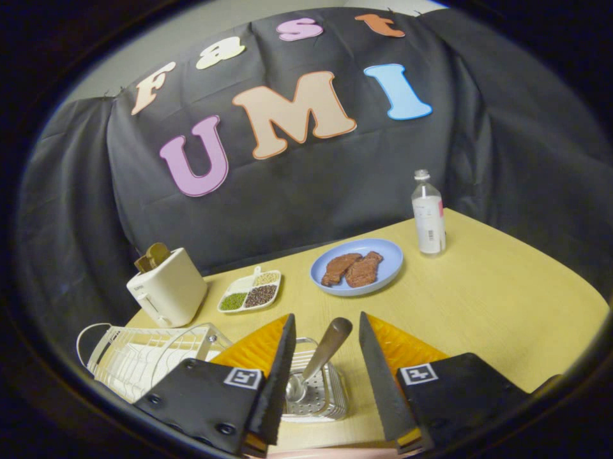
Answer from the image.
Operator: Please determine how far apart the point at 196,167 and the point at 466,267 are.
[a] 35.1 in
[b] 17.1 in
[c] 8.3 in
[d] 4.1 in
Robot: a
Operator: Please determine how far apart the point at 350,238 and the point at 245,102 are.
[a] 37.1 in
[b] 25.9 in
Robot: b
Operator: Please determine how far apart the point at 361,134 and the point at 426,190 are.
[a] 105.7 in
[b] 54.7 in
[c] 14.7 in
[d] 28.4 in
Robot: c
Operator: From the camera, how far is the point at 245,102?
[a] 10.8 in
[b] 109.1 in
[c] 50.5 in
[d] 23.4 in
Robot: d
Operator: Compute the depth of the point at 322,271 in camera coordinates.
[a] 18.0 in
[b] 12.7 in
Robot: a
